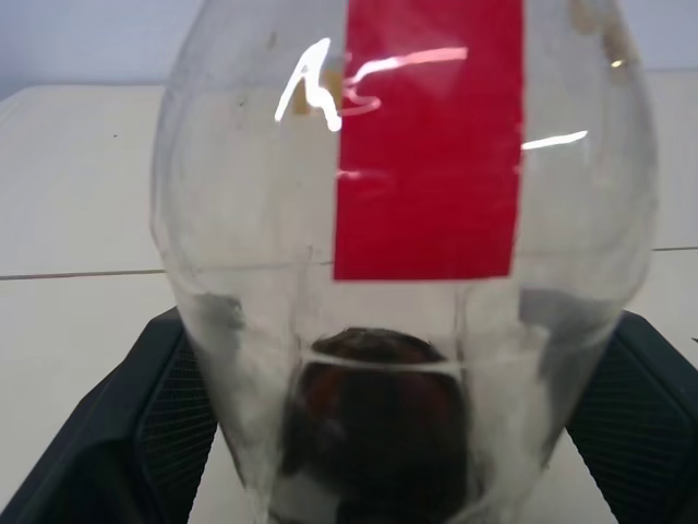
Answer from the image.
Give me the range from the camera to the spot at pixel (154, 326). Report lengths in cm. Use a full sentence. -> The estimated depth of the spot at pixel (154, 326) from the camera is 7.3 cm.
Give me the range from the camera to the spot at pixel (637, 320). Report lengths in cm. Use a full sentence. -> The estimated depth of the spot at pixel (637, 320) from the camera is 7.5 cm.
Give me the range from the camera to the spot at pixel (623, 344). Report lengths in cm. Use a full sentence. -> The estimated depth of the spot at pixel (623, 344) from the camera is 7.0 cm.
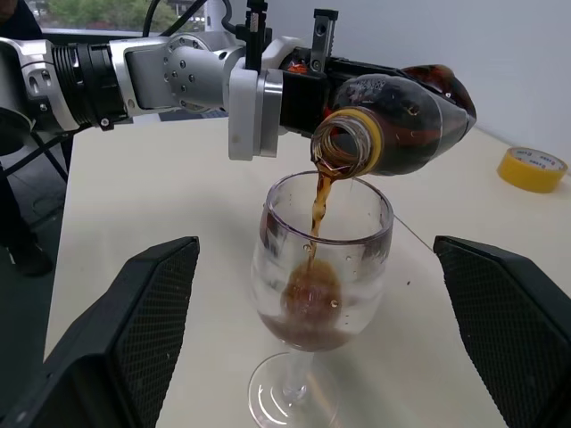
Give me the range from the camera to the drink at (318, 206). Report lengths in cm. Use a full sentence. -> The estimated depth of the drink at (318, 206) from the camera is 17.9 cm.
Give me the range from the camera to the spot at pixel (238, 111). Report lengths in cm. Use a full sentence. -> The estimated depth of the spot at pixel (238, 111) from the camera is 18.6 cm.
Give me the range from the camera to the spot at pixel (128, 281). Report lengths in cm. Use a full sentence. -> The estimated depth of the spot at pixel (128, 281) from the camera is 7.1 cm.
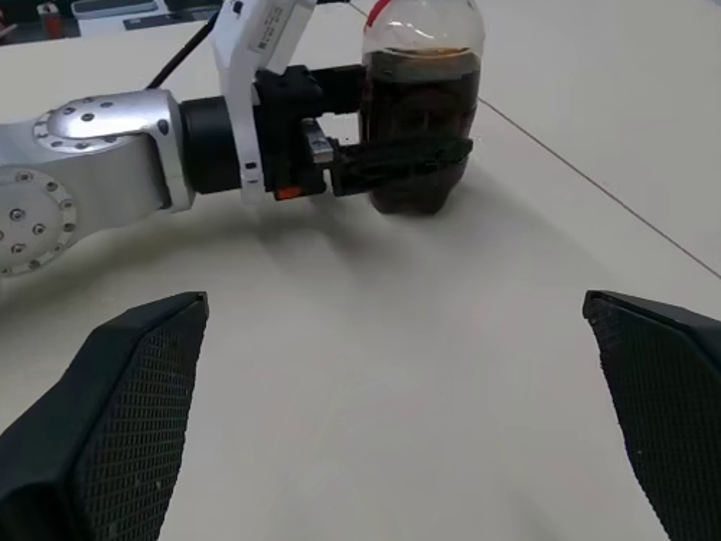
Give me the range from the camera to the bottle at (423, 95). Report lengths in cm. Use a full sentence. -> The estimated depth of the bottle at (423, 95) from the camera is 28.7 cm.
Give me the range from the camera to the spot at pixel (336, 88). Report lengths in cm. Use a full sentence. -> The estimated depth of the spot at pixel (336, 88) from the camera is 30.3 cm.
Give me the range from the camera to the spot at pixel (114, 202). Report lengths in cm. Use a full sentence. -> The estimated depth of the spot at pixel (114, 202) from the camera is 26.7 cm.
